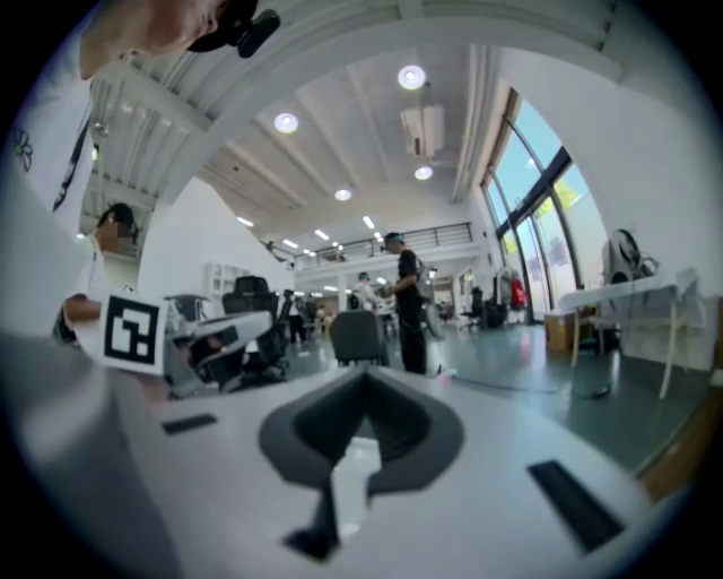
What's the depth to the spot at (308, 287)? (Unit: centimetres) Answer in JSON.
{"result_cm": 723.4}
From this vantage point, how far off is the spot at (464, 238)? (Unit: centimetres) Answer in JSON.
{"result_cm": 545.4}
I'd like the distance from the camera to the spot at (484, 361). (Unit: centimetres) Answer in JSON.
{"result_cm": 179.9}
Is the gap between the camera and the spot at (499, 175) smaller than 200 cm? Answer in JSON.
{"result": false}
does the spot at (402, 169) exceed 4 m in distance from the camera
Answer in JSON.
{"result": true}
